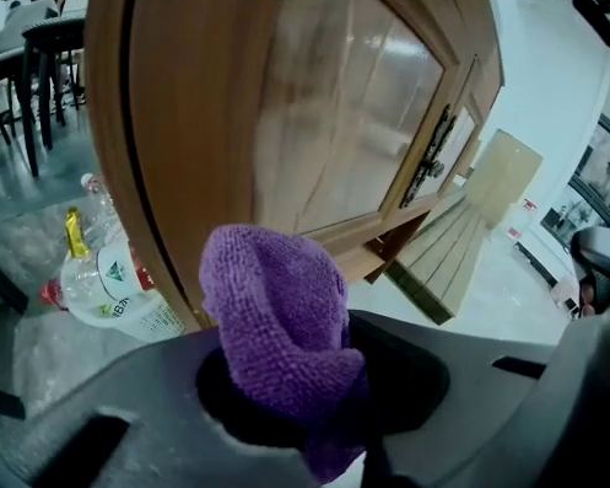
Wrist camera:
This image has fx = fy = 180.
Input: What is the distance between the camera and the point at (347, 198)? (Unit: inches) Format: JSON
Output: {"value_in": 6.4}
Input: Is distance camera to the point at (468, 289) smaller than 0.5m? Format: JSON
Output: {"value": false}
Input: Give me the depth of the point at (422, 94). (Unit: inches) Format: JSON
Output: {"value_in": 4.5}
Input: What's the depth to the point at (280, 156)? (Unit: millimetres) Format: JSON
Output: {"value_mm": 95}
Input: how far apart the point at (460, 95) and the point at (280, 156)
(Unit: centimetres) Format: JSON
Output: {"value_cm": 23.1}
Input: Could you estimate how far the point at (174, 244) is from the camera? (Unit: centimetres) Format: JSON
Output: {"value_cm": 9.3}
